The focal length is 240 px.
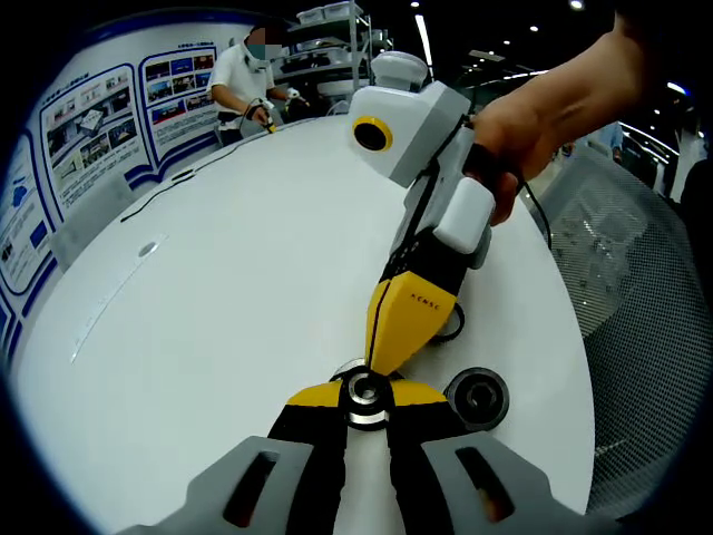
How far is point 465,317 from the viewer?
0.570 feet

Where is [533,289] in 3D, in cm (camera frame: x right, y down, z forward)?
(16.9, 1.6, 18.8)

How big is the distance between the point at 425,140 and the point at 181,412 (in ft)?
0.828

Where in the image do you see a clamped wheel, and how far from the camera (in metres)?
[367, 392], 0.124 metres

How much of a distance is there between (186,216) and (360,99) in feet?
1.330

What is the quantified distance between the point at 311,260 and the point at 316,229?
56 mm

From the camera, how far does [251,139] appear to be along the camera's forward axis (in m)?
0.934

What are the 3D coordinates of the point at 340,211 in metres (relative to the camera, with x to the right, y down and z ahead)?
(-0.027, -0.082, 0.303)

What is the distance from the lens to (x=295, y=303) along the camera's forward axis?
19.3 centimetres

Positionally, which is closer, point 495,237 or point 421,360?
point 421,360

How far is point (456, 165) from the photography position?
10.2 centimetres

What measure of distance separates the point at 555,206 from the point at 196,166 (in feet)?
3.617

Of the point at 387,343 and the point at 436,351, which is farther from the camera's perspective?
the point at 436,351

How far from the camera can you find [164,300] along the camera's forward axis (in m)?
0.199

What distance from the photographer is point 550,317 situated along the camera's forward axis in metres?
0.162

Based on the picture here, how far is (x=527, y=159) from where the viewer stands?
129 mm

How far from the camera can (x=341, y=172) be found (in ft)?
1.368

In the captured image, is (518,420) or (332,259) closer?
(518,420)
